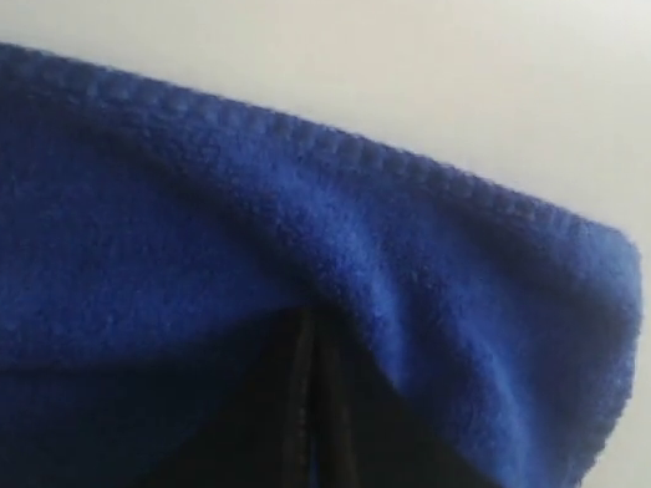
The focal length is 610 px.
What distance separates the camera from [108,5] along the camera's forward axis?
0.314ft

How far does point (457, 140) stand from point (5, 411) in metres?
0.094

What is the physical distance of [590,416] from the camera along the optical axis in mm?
137

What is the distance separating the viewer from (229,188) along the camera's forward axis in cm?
10.3

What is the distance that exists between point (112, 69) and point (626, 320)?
112mm

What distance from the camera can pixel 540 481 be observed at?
0.451ft

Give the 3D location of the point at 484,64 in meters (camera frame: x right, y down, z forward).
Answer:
(0.031, -0.035, 0.118)

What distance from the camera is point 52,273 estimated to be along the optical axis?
10.0cm

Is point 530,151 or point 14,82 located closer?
point 14,82

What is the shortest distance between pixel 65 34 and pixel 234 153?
0.107ft

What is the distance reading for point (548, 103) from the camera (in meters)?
0.125

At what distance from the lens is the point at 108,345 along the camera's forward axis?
104mm

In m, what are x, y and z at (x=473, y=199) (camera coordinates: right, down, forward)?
(0.029, -0.009, 0.121)

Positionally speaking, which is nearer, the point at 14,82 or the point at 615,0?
the point at 14,82

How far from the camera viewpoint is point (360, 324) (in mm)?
114

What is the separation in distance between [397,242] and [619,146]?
5.6cm

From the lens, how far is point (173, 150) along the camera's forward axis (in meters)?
0.100

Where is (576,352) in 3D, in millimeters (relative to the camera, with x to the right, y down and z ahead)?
(53, 23, 133)

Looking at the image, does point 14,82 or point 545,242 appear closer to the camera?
point 14,82

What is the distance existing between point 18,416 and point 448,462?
7.3cm

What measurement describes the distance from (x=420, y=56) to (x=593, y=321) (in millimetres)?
66
